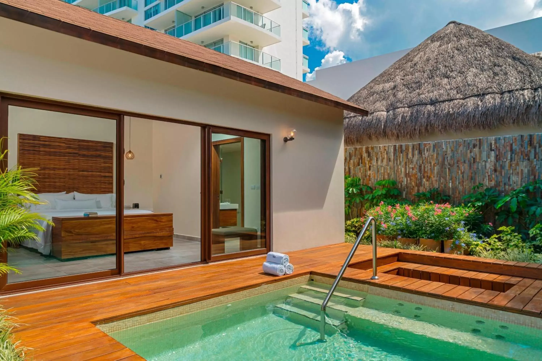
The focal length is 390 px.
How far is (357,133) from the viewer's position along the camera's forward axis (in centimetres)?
1109

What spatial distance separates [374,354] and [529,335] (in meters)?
1.50

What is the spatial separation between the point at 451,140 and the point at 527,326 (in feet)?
19.2

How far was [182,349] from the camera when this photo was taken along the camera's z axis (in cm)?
344

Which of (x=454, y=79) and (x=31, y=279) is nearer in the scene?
(x=31, y=279)

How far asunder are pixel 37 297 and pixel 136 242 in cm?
351

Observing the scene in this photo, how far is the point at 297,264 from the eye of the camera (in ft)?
19.9

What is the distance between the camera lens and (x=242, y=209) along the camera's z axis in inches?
263

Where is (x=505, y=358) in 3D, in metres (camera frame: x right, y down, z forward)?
(2.01, 1.53, 3.31)

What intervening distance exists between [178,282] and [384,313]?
2.51 metres

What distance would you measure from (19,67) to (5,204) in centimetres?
184

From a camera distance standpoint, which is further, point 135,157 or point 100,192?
point 135,157

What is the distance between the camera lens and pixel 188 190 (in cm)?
922

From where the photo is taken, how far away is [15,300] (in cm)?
399

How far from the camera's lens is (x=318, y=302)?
4.61 metres

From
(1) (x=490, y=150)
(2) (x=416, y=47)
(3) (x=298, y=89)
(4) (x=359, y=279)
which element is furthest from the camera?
(2) (x=416, y=47)

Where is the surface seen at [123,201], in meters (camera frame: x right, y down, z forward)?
(-1.98, 0.28, 5.18)

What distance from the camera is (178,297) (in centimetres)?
415

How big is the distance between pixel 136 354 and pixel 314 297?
253 cm

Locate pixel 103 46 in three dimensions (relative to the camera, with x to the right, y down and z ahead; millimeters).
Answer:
(-2083, -1668, 4805)

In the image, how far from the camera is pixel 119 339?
11.4 ft

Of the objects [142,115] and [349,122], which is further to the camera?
[349,122]

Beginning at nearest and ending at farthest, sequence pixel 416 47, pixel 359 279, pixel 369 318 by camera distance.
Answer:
1. pixel 369 318
2. pixel 359 279
3. pixel 416 47
